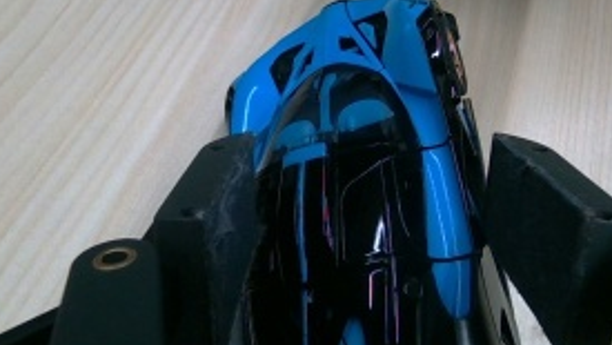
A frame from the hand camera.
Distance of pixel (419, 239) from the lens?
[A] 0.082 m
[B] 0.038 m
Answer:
A
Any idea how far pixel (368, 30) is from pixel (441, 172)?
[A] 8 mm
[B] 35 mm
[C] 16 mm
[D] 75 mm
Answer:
B
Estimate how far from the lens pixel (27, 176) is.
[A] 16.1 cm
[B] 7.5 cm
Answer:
A
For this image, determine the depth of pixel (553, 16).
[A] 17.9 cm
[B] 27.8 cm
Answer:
A
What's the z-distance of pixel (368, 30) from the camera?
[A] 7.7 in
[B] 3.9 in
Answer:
B
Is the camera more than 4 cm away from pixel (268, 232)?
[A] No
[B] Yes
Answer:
B
